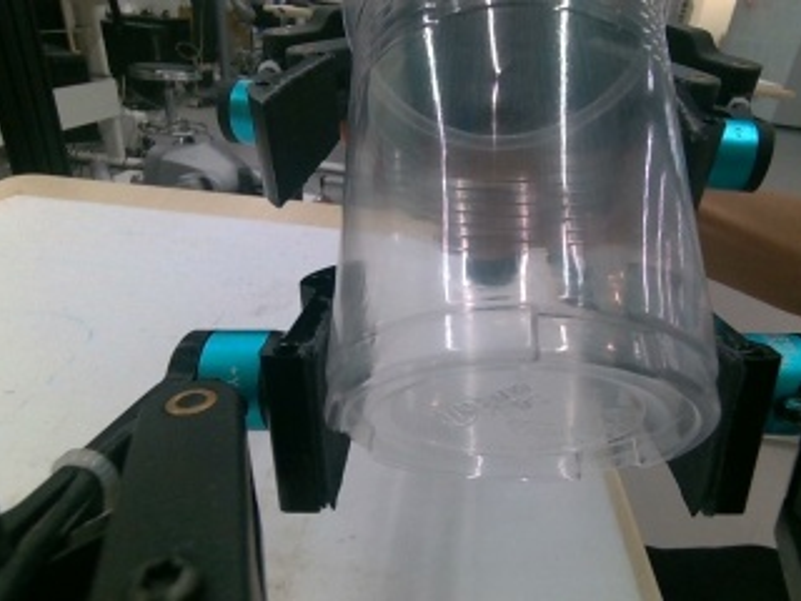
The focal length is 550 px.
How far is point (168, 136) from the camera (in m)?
2.643
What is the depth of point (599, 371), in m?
0.070
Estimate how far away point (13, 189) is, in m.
0.578
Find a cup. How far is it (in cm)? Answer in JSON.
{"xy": [521, 276], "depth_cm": 7.2}
